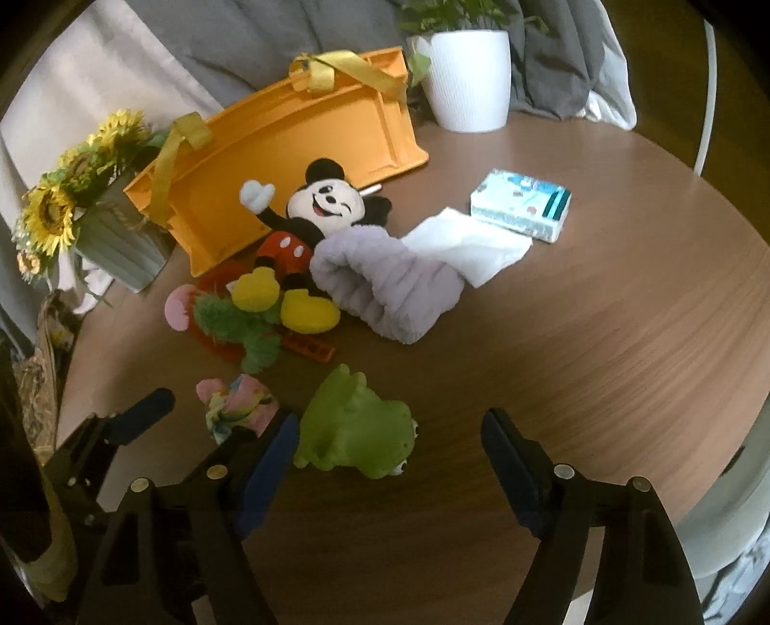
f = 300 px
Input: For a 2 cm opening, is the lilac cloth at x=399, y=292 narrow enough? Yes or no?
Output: no
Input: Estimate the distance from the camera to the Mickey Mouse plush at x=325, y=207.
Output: 20 cm
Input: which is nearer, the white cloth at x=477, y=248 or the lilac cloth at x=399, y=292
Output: the lilac cloth
